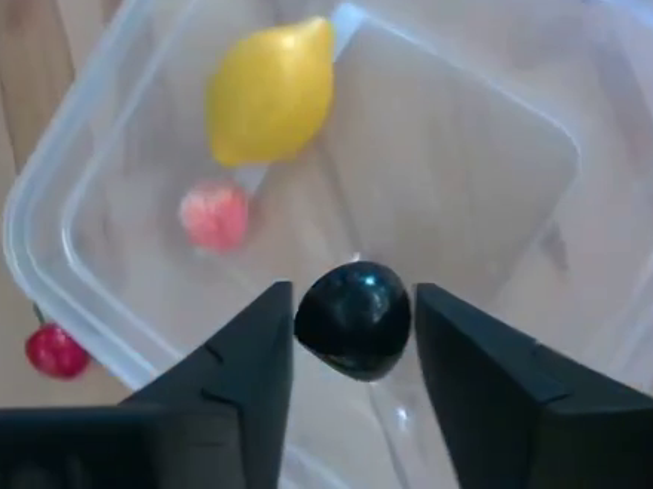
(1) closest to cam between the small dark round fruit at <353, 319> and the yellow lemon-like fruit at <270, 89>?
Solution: The small dark round fruit.
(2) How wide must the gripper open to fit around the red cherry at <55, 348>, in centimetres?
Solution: Approx. 2.8 cm.
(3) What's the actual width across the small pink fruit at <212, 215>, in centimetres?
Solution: Approx. 3.1 cm.
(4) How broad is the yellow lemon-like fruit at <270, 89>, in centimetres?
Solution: Approx. 4.8 cm.
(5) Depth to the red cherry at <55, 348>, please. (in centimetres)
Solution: Approx. 21.3 cm.
